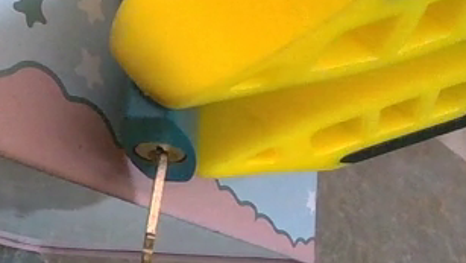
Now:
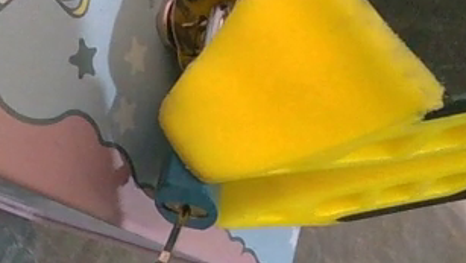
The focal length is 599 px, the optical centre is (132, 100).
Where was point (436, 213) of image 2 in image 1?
out of view
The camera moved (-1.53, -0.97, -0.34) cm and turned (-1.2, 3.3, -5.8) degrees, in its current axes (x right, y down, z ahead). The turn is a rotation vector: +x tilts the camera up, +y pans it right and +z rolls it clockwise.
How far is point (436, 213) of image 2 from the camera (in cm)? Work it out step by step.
In image 1: out of view, so can't triangulate
Estimated depth ≈ 56.6 cm
